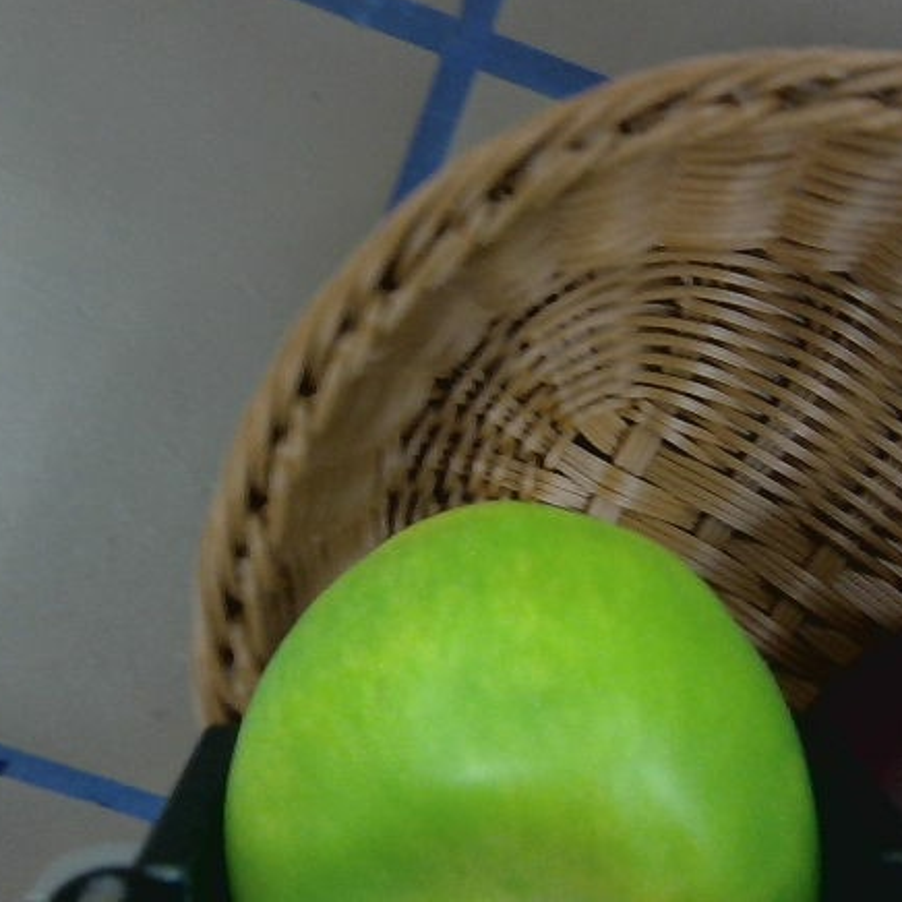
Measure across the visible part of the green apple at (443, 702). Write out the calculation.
Real size ≈ 7.9 cm
Opposite edges: (253, 702), (783, 702)
Apparent size = 783 - 253 = 530 px
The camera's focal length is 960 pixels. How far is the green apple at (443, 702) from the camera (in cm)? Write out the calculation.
Depth = focal length × real size / apparent size = 960 × 7.9 / 530 = 14.3 cm
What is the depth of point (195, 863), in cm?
11.3
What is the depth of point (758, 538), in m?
0.262
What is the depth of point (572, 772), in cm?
12.9
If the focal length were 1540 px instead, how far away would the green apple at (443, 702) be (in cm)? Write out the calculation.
Depth = focal length × real size / apparent size = 1540 × 7.9 / 530 = 23.0 cm
